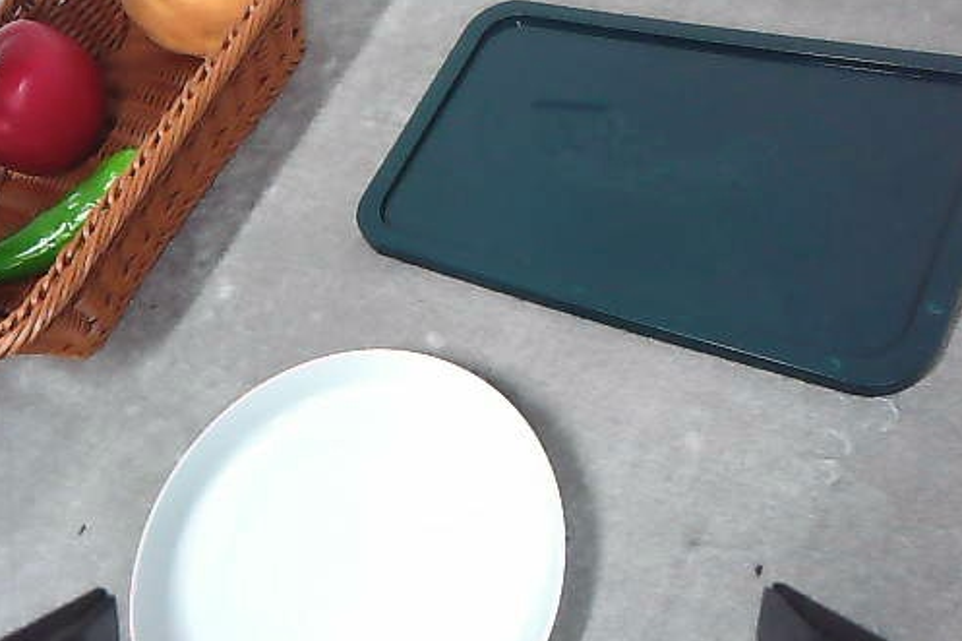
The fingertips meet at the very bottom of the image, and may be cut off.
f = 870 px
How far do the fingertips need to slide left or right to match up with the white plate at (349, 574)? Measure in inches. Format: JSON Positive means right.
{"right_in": -1.4}
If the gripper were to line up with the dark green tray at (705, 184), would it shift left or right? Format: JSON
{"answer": "right"}
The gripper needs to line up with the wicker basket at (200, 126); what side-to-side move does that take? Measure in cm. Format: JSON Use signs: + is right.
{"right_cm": -12.3}
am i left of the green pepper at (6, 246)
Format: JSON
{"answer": false}
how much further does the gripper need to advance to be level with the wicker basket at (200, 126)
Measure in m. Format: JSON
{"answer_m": 0.372}
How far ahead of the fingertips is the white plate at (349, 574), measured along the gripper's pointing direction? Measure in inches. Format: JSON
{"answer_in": 8.0}
